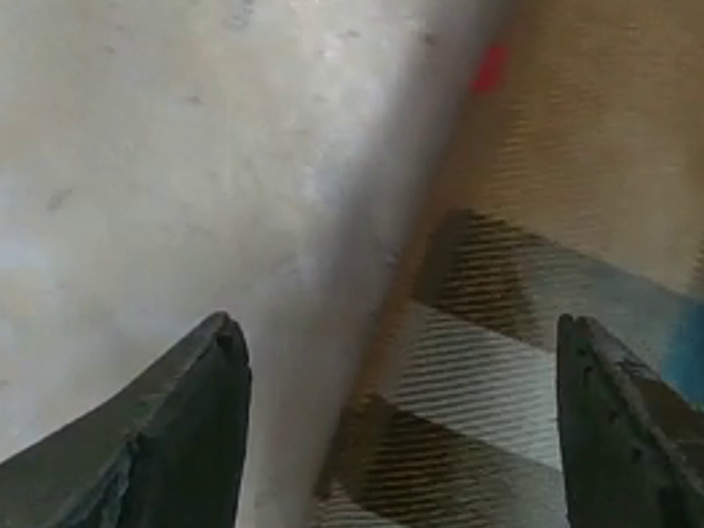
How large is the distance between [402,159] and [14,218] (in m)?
0.068

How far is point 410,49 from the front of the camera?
0.615ft

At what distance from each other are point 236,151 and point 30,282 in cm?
4.0

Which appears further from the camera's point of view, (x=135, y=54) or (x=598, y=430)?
(x=135, y=54)

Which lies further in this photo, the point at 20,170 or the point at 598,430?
the point at 20,170

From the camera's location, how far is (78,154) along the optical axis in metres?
0.170

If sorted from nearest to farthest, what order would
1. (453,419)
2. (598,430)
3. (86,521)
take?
(86,521) → (598,430) → (453,419)

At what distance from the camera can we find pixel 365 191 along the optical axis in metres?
0.188

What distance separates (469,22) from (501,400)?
71 mm

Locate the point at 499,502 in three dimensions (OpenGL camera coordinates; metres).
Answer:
(0.023, -0.037, -0.164)

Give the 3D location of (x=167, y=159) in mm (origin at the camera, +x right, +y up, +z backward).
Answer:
(-31, 18, -175)

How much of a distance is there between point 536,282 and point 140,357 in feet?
0.220

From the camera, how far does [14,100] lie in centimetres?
16.5

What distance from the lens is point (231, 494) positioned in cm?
13.8

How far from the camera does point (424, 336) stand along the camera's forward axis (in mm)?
167

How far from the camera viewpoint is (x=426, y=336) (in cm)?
16.7

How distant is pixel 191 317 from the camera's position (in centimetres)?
18.0

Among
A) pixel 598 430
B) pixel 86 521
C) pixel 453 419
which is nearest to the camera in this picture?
pixel 86 521

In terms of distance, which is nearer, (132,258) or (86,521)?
(86,521)

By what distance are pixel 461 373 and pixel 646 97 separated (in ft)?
0.174

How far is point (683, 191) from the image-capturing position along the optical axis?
0.166 m

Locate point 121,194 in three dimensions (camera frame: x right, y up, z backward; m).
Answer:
(-0.038, 0.012, -0.173)

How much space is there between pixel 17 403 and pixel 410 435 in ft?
0.208
